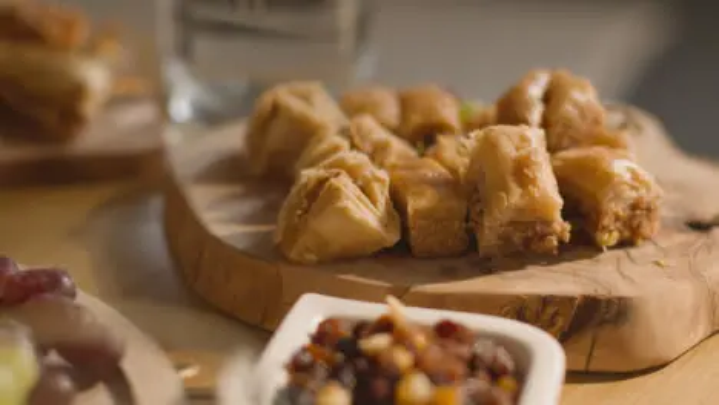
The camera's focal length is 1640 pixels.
A grasp on the pastry on plate at (515, 194) requires a jaw opening of about 1.1 inches.
The pastry on plate at (515, 194) is at a depth of 20.8 inches.
